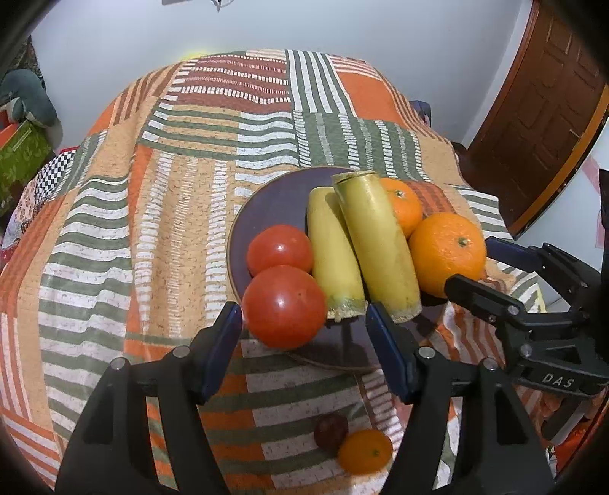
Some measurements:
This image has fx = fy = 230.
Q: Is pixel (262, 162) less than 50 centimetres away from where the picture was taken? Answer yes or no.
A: yes
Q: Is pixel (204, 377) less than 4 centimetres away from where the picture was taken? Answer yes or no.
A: no
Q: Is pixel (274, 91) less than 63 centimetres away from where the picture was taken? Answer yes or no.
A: yes
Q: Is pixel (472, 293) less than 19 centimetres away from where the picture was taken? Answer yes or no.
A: yes
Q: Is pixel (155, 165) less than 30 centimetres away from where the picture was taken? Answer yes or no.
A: yes
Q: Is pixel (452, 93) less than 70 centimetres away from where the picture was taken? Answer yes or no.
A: no
